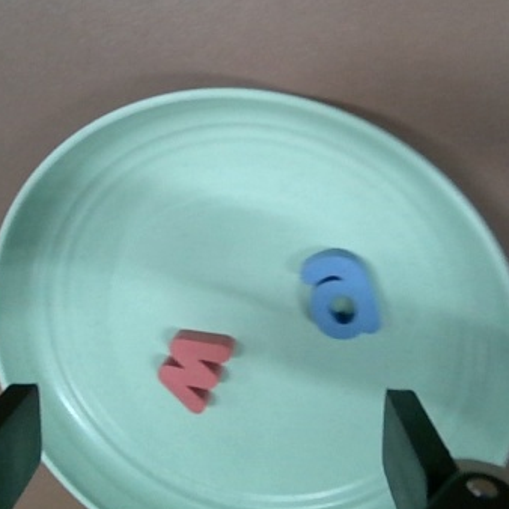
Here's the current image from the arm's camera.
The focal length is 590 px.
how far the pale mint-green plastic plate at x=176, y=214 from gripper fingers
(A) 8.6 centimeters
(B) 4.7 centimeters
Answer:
A
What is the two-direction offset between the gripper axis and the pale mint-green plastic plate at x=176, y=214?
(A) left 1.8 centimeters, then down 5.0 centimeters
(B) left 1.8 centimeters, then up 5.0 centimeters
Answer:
B
